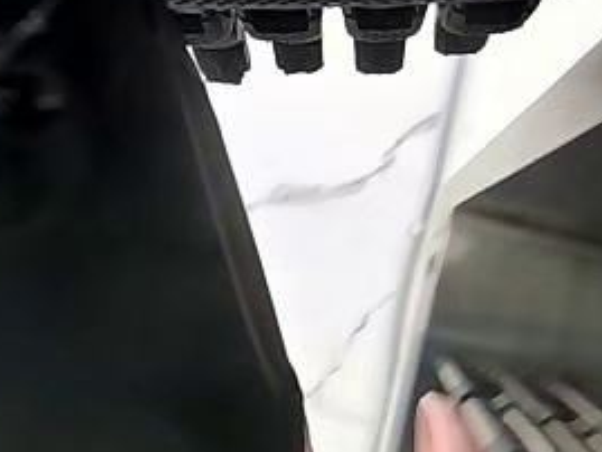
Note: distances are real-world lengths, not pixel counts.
**Say how far pixel (220, 401) is from pixel (374, 153).**
47.5 centimeters

**Using depth, how far is pixel (330, 354) from pixel (175, 200)?**
48.4 centimeters

**What depth would a depth sensor at the camera report for pixel (374, 153)?**
52.9 centimeters

**What's the z-distance of pixel (7, 356) from the camera?**
5.5 centimeters

**What's the camera depth reading for pixel (66, 155)?**
5.3 centimeters

